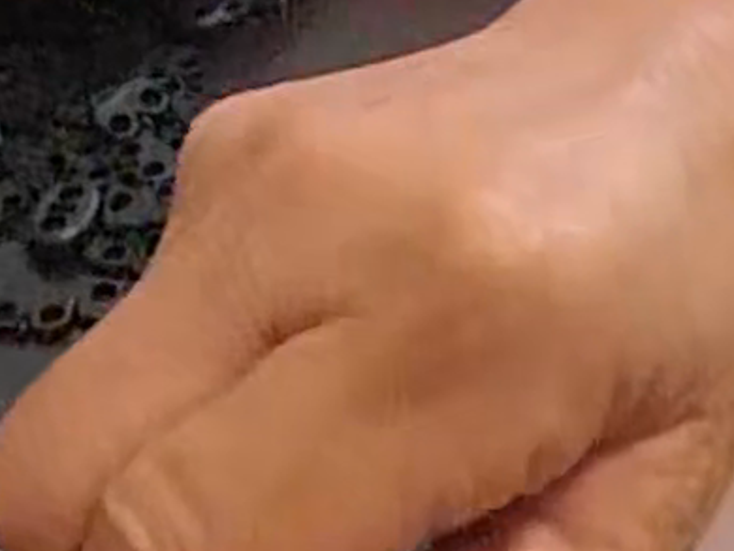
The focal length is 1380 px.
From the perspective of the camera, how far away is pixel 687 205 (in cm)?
15.5

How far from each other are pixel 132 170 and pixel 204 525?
0.184 m

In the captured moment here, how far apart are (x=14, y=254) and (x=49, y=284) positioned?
0.014 meters

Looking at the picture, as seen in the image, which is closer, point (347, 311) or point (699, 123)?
point (347, 311)

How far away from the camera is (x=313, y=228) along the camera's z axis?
0.475 feet

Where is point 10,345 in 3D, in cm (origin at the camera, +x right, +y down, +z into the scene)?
(-7.2, 1.4, 27.5)

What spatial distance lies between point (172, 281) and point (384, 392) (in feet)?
0.101

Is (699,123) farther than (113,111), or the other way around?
(113,111)

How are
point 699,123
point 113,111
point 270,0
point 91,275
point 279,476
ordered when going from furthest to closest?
point 270,0, point 113,111, point 91,275, point 699,123, point 279,476

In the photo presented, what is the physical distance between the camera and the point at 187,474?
0.450 feet

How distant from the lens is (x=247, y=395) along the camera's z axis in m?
0.139

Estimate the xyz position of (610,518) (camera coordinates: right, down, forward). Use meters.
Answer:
(0.027, 0.027, 0.155)

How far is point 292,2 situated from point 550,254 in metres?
0.236

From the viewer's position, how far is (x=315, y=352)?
5.44 inches

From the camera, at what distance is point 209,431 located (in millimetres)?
139

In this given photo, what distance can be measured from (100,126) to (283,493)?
20.1 cm

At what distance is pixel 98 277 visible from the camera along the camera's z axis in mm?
286

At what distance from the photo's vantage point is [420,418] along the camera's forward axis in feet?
0.437

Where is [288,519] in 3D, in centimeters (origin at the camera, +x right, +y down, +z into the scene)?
(-0.8, 2.4, 13.4)

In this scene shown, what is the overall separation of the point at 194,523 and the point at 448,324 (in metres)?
0.031

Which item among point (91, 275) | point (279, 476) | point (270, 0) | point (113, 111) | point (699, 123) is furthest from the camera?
point (270, 0)

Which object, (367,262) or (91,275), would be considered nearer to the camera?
(367,262)

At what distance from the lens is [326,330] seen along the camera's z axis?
0.139 meters
